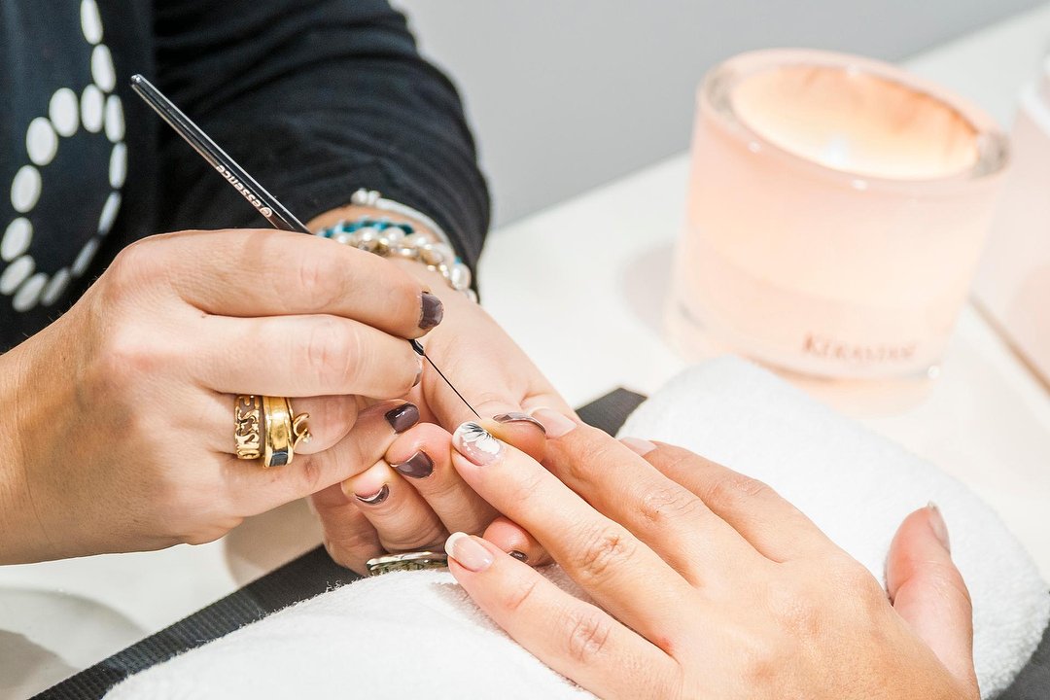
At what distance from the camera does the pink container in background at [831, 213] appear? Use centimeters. 56.9 centimeters
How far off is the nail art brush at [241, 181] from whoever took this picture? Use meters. 0.434 meters
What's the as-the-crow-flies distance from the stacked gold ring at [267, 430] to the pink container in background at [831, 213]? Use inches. 9.8 inches
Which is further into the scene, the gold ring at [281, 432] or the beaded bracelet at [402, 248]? the beaded bracelet
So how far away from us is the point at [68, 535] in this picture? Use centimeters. 44.6 centimeters
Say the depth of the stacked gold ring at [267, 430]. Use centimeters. 41.6 centimeters
